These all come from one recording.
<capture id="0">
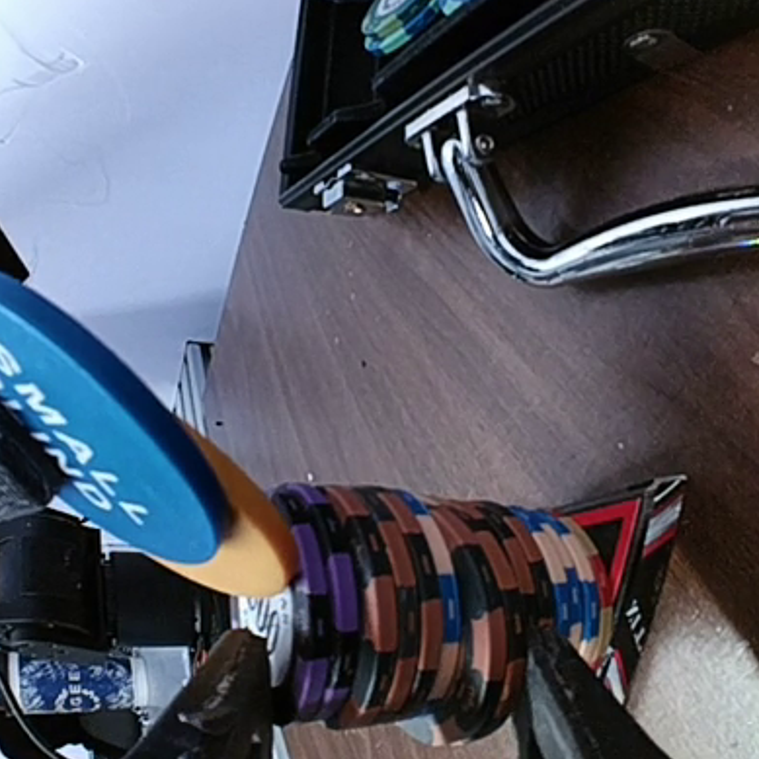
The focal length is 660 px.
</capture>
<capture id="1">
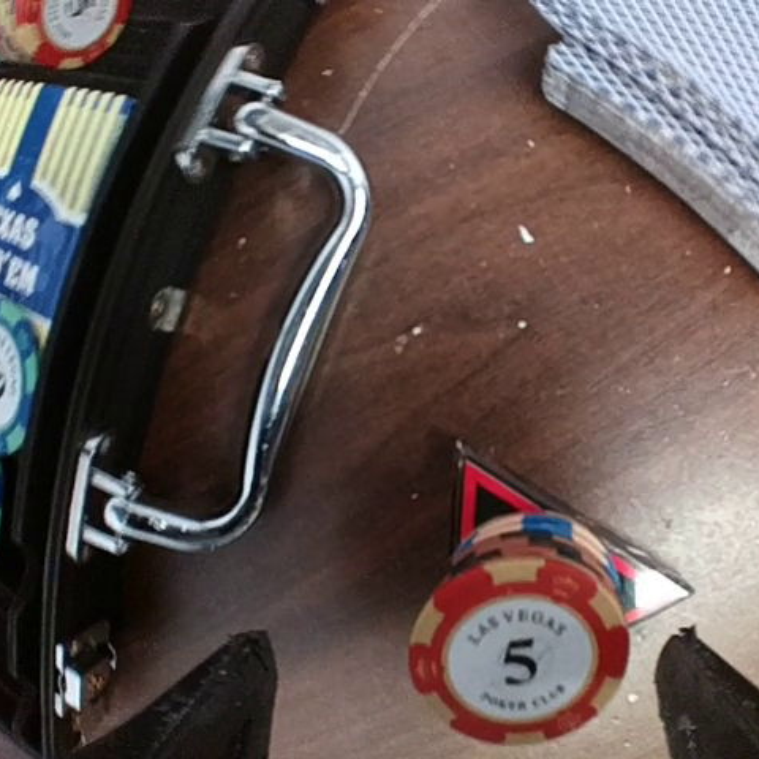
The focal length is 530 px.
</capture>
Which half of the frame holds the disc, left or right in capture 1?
right

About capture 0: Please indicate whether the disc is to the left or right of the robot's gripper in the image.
left

